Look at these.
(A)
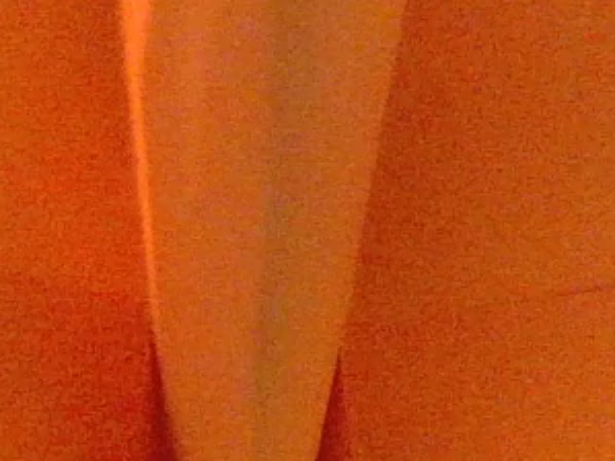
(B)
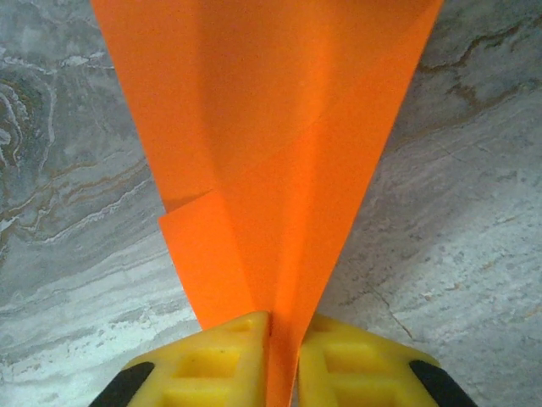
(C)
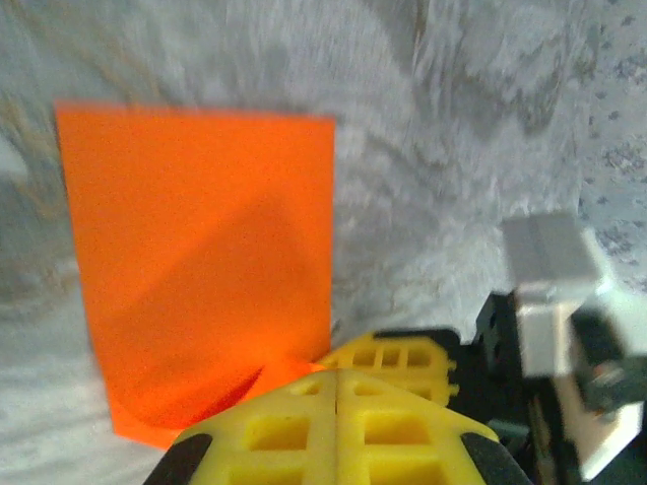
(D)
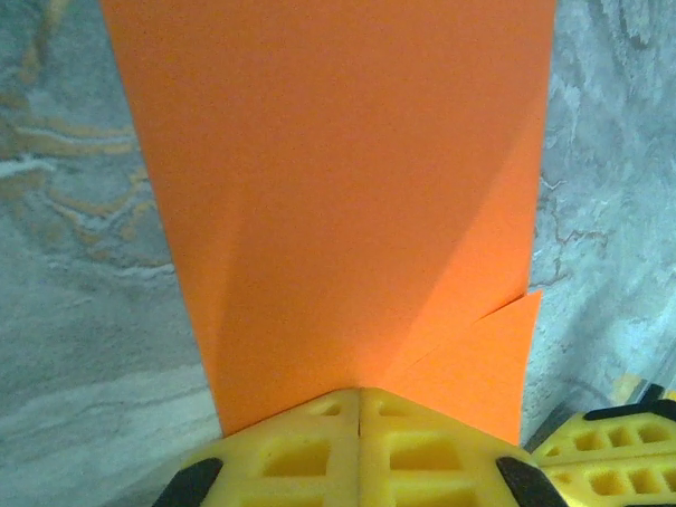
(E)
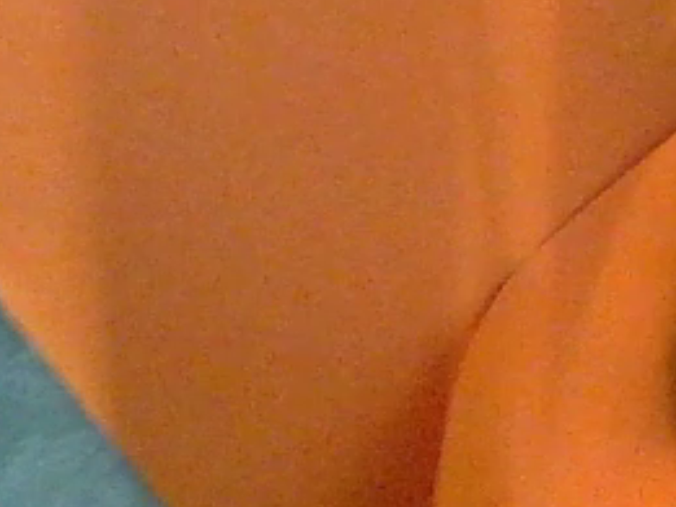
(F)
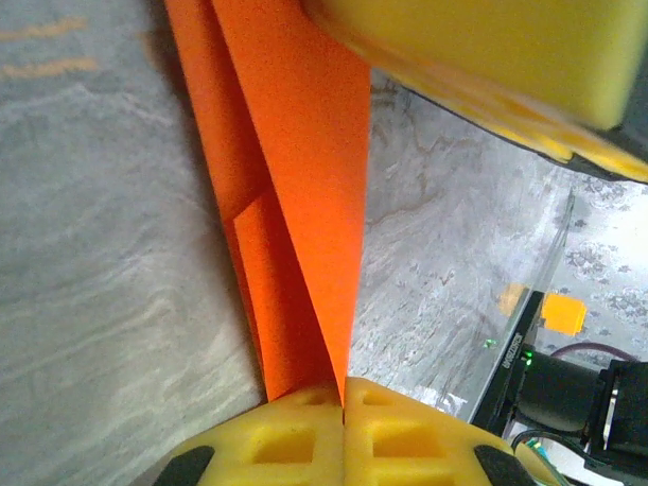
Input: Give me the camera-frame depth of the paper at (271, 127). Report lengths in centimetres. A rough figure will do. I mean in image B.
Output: Depth: 10 centimetres.
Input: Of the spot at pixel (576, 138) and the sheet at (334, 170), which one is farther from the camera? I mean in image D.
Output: The farther one is the spot at pixel (576, 138).
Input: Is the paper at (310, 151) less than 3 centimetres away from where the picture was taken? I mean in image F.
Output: No
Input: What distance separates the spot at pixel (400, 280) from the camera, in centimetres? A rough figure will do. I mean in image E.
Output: The spot at pixel (400, 280) sits about 9 centimetres away.
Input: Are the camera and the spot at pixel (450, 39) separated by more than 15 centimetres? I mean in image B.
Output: No
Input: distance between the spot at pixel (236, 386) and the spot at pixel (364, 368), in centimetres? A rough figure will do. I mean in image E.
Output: About 1 centimetre.
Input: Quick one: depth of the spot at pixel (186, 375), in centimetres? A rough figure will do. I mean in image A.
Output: Roughly 8 centimetres from the viewpoint.
